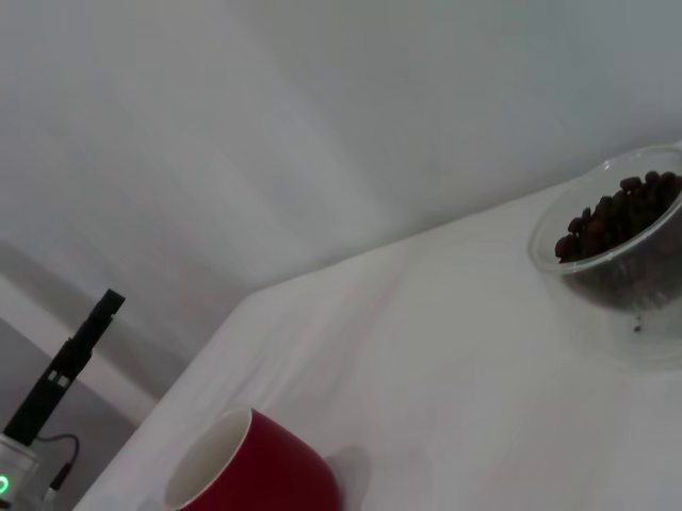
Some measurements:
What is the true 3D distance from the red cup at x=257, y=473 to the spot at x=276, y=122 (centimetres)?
Best guess: 41 cm.

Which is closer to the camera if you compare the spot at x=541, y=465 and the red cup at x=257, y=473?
The spot at x=541, y=465 is closer.

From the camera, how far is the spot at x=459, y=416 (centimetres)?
About 39 cm from the camera.

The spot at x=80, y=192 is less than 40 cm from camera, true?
no

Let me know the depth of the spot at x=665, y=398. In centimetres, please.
Roughly 30 cm.

